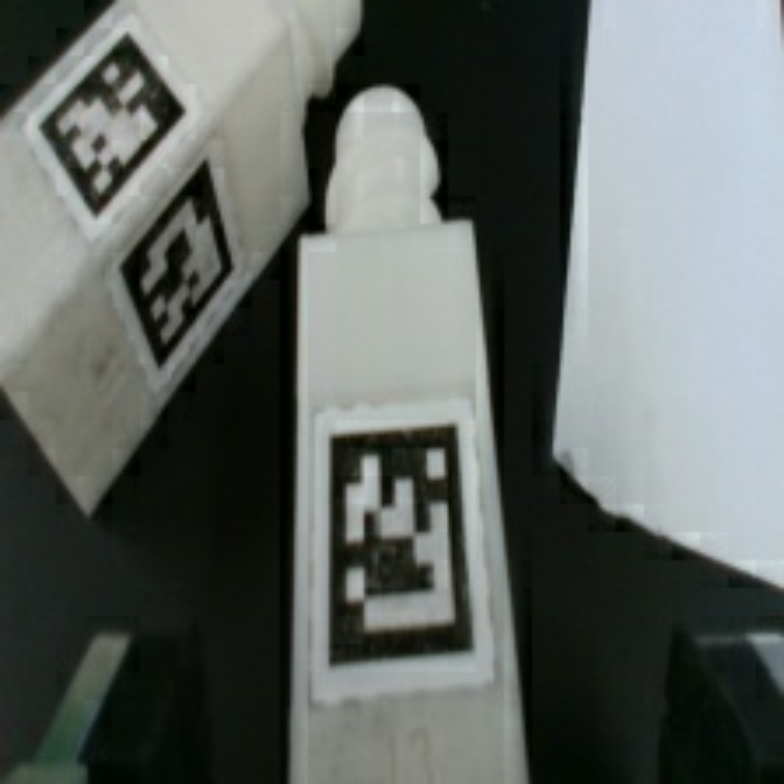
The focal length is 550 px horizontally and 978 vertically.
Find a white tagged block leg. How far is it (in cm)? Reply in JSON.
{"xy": [407, 666], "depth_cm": 7.5}
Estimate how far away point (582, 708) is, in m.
0.102
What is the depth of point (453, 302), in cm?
9.3
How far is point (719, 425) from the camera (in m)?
0.119
